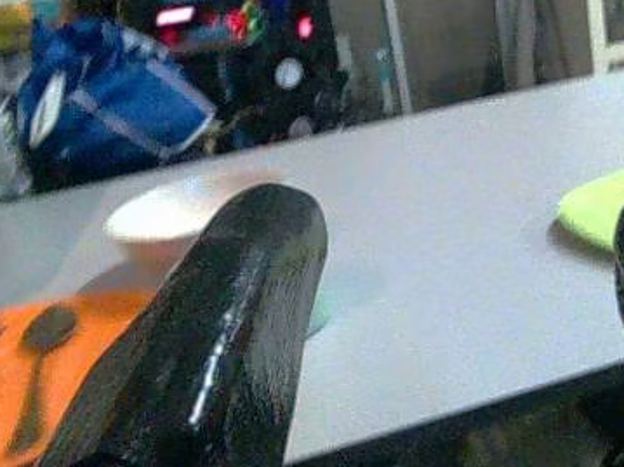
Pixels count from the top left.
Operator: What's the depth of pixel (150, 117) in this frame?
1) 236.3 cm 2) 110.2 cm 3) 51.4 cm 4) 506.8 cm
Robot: 2
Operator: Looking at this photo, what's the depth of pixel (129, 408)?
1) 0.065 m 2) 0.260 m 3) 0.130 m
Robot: 1
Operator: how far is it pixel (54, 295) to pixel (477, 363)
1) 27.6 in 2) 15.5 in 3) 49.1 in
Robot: 2
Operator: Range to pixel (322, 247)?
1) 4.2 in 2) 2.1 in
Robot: 1
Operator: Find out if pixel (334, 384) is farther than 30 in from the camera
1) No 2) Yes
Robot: 1
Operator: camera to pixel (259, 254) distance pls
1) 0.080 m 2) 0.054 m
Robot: 1
